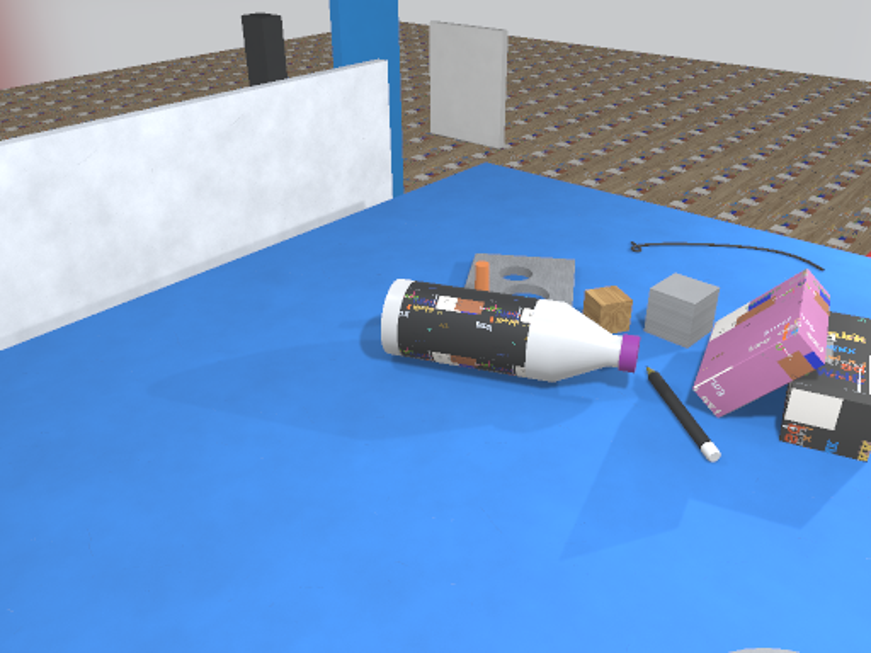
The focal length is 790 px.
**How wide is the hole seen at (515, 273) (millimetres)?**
35

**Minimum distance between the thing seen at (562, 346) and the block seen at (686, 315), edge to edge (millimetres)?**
77

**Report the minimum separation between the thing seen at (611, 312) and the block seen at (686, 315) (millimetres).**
14

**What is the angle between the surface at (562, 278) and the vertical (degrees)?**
90

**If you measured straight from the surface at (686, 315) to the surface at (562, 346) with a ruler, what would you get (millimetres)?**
145

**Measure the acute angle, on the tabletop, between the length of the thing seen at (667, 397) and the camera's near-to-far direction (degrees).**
9

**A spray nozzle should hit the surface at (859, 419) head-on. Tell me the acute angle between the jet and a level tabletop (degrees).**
0

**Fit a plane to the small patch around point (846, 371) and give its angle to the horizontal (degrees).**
0

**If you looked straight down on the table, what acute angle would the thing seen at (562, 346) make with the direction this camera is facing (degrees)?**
71

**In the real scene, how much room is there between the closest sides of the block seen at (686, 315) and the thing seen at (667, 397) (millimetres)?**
59

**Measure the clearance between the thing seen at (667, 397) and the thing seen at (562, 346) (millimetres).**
18

